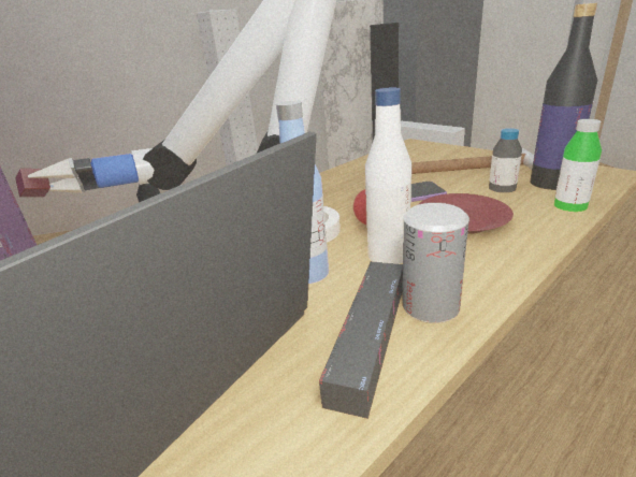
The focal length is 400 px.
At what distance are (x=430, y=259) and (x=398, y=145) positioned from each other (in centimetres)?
16.5

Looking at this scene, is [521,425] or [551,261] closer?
[551,261]

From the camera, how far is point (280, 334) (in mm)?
449

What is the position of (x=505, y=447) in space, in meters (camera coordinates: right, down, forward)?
(0.582, 0.648, 1.251)

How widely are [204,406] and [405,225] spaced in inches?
10.34

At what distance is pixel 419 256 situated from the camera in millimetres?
417

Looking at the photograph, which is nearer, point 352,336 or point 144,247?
point 144,247

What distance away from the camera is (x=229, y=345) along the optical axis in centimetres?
36.7

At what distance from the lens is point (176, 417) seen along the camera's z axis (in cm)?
33.7

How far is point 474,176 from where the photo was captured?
846 mm

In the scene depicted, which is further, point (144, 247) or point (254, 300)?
point (254, 300)

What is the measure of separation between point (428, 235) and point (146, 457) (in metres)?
0.313

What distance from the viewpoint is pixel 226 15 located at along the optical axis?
1.628 meters

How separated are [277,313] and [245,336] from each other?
5.0cm

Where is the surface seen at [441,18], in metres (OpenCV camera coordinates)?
(0.696, -1.241, 2.279)

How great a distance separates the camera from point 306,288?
464 mm

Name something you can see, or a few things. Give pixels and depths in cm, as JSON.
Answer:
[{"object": "can", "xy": [433, 261], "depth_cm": 41.2}, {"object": "bottle", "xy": [579, 168], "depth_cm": 63.3}, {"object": "cube", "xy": [31, 184], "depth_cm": 74.1}]

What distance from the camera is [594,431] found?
50.11 inches
